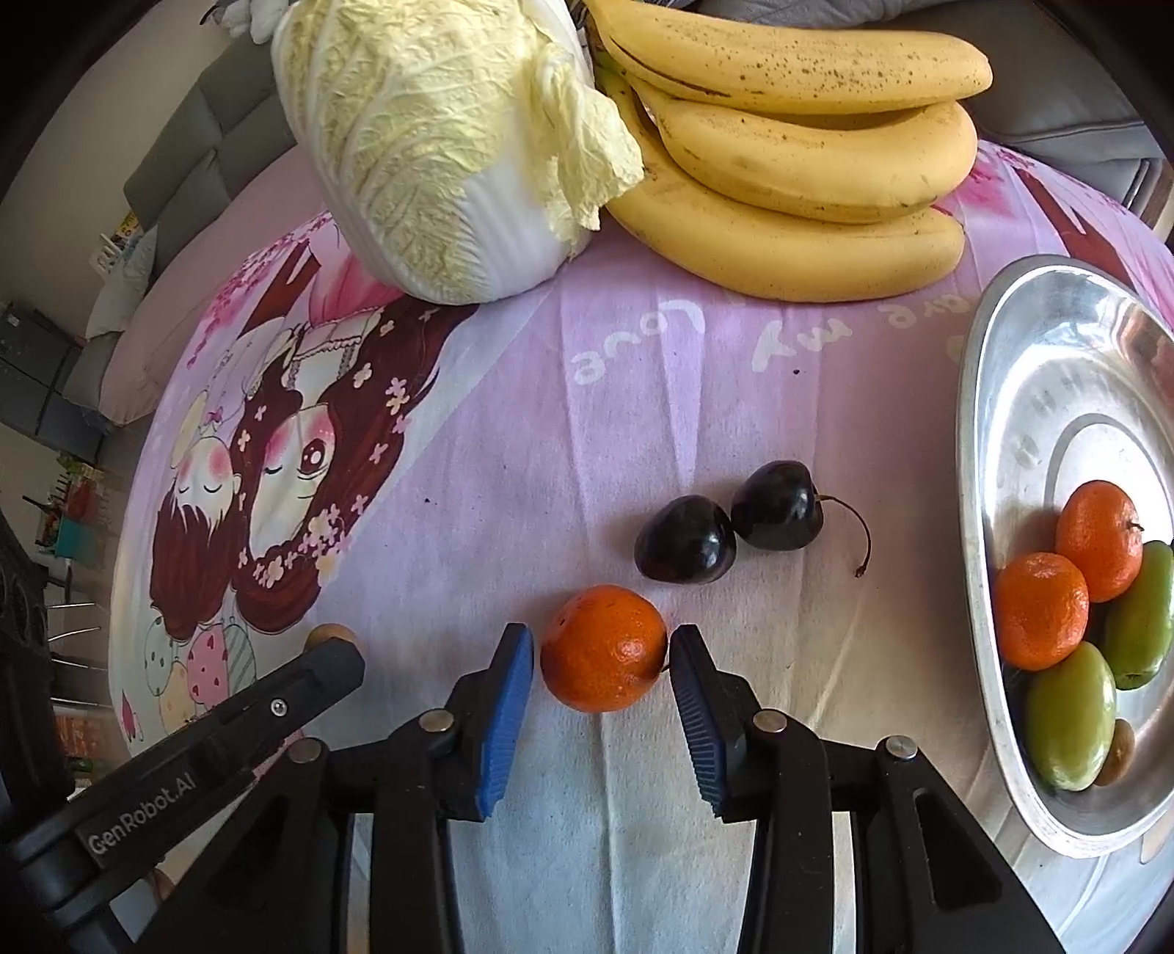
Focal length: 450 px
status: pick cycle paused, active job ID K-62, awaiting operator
**For a two-finger grasp, how wide is the mandarin located at x=604, y=648, in cm? Answer in JSON.**
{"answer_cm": 3}

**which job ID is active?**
K-62

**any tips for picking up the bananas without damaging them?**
grip gently, avoid squeezing

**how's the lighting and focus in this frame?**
Lighting is good and the tabletop is in clear focus, with wide-angle distortion and dark corners.

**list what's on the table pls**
A pale leafy cabbage, bananas, two dark cherries, small orange citrus fruits, green oval fruits and a metal tray.

